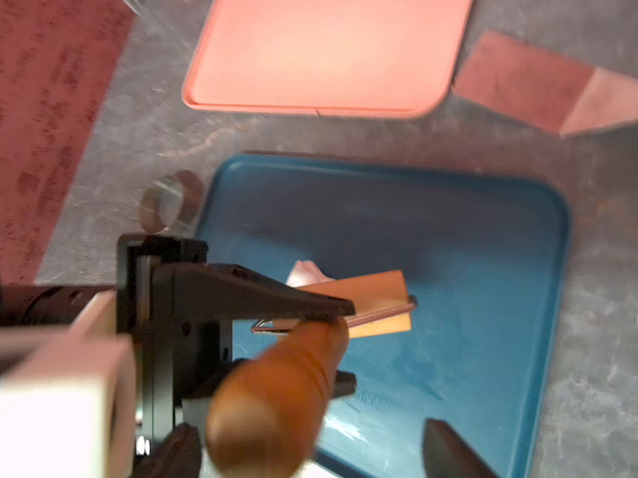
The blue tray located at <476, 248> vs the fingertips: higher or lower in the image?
The blue tray located at <476, 248> is higher in the image.
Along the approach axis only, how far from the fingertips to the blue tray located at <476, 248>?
19 cm forward.
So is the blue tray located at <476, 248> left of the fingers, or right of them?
The answer is right.
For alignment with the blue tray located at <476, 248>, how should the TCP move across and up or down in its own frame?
Shift 14 cm right and 3 cm down.
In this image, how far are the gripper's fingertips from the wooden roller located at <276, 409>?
Around 2 cm, I'd say.
